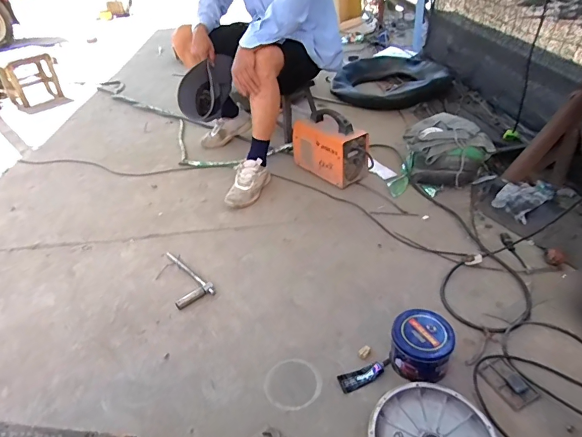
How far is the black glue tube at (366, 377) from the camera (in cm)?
86.1
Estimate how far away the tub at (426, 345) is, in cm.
85.9
